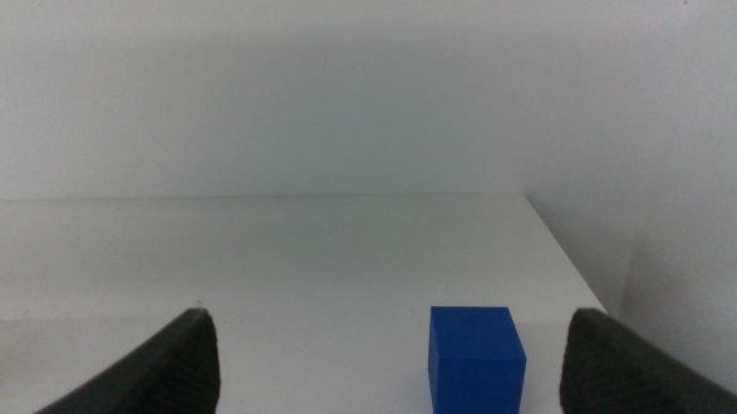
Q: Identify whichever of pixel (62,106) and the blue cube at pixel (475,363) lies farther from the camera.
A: The more distant is pixel (62,106).
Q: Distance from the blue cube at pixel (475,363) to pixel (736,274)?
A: 13.9 inches
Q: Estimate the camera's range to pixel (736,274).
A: It's roughly 20.8 inches from the lens.
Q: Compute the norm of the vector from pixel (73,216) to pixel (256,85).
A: Roughly 9.6 inches in a straight line.
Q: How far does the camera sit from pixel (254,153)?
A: It's 25.3 inches away.
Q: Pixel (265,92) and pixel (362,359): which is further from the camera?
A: Pixel (265,92).
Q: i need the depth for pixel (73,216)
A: Pixel (73,216) sits about 24.0 inches away.
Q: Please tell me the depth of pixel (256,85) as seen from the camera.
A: About 24.1 inches.
